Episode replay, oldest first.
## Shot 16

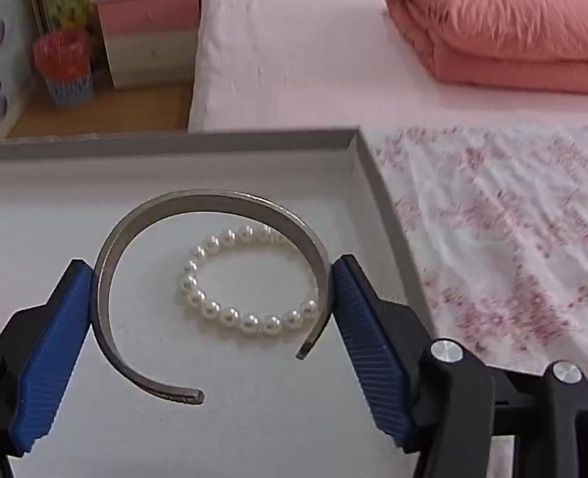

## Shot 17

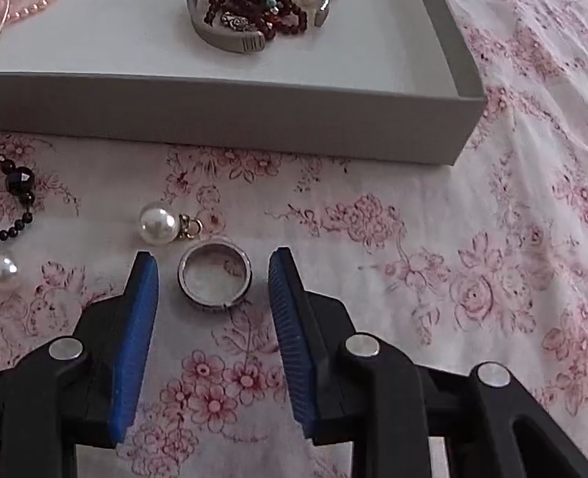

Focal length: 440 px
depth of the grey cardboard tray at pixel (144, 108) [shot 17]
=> around 12.8 cm
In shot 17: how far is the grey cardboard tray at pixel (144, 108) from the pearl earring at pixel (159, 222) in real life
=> around 3.7 cm
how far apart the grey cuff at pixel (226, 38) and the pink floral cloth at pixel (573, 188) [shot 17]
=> around 16.3 cm
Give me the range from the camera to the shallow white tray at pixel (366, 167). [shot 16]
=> around 24.6 cm
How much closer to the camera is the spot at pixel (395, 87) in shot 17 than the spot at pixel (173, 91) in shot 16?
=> 157.9 cm
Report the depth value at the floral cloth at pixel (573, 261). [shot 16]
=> around 22.7 cm
